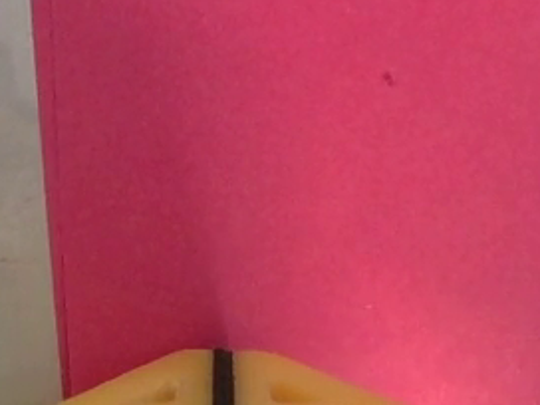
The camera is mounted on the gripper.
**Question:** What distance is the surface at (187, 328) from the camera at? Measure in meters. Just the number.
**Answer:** 0.091

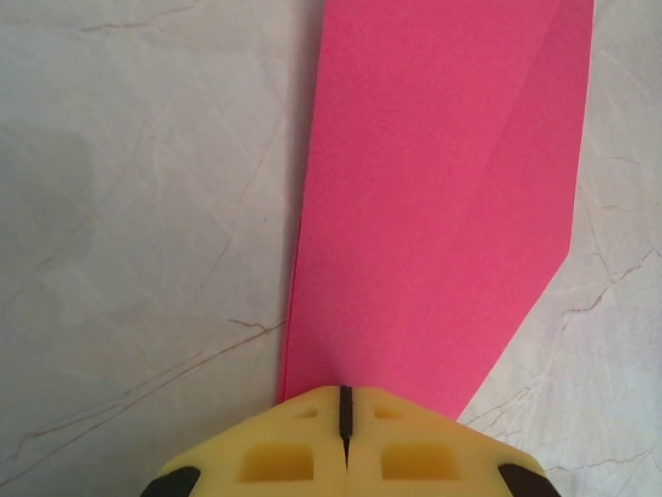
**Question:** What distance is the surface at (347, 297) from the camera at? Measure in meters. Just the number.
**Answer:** 0.094

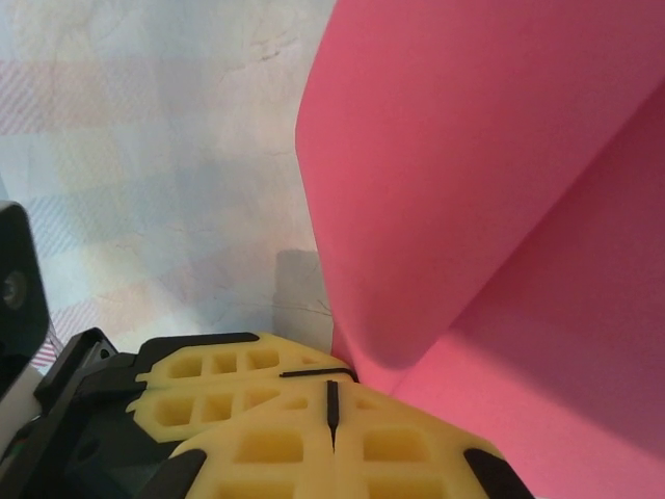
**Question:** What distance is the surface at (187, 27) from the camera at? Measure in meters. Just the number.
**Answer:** 0.138

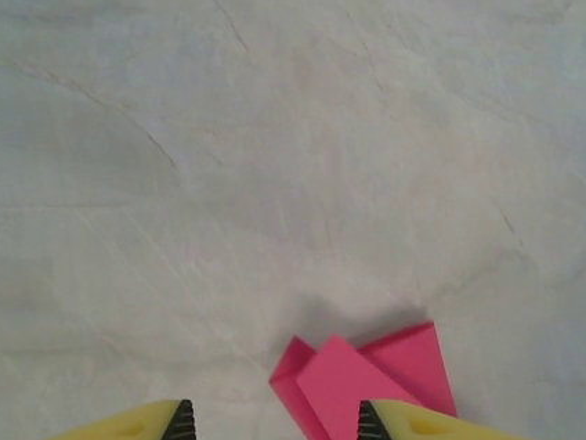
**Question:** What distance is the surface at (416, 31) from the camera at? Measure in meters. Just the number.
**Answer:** 0.245

